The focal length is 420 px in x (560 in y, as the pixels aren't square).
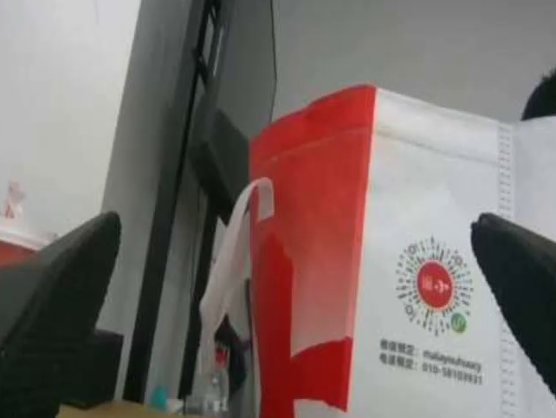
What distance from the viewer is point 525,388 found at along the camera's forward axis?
27.4 cm

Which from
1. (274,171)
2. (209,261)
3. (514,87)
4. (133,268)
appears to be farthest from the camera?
(514,87)

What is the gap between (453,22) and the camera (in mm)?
3064

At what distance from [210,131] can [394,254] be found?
605mm

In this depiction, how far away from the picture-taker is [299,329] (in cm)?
31.4

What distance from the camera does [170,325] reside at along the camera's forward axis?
1.245 meters

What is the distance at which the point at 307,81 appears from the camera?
302.4cm

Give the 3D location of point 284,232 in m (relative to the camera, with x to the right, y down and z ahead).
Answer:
(0.005, 0.015, 0.344)

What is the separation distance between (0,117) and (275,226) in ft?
2.865

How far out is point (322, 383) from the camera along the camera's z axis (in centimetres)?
29.0

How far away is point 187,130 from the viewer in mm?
1079

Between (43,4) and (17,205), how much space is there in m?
0.623

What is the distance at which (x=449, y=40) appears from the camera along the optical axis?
3.039 metres

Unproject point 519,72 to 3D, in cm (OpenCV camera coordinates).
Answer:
(165.9, -70.5, 297.1)

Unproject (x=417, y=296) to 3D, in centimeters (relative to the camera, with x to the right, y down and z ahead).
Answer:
(9.4, 4.5, 28.9)

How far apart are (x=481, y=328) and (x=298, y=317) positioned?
0.411 feet

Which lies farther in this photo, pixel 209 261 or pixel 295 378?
pixel 209 261

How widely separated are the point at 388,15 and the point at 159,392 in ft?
8.698

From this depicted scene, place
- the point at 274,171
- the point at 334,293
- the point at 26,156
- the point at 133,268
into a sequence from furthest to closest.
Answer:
the point at 133,268, the point at 26,156, the point at 274,171, the point at 334,293

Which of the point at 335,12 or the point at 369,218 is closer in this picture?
the point at 369,218

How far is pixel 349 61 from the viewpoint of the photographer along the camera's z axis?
3.042m

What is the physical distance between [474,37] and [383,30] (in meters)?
0.631

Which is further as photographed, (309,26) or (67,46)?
(309,26)
